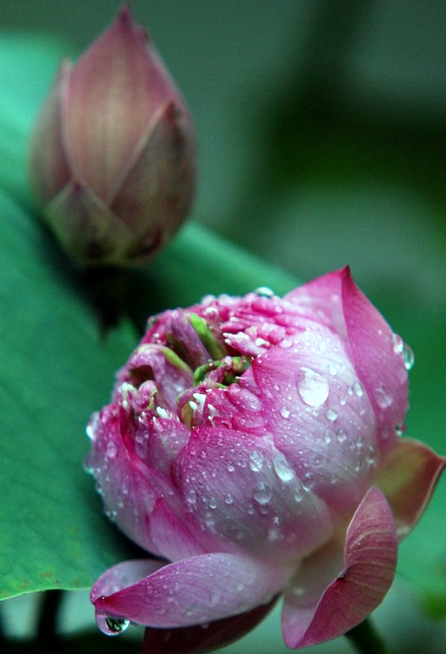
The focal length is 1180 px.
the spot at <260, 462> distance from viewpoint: 26.6 cm
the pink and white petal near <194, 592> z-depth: 26.5 cm
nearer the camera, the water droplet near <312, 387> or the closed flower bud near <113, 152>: the water droplet
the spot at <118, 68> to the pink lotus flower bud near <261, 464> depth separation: 10.2 cm
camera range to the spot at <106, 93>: 36.7 cm
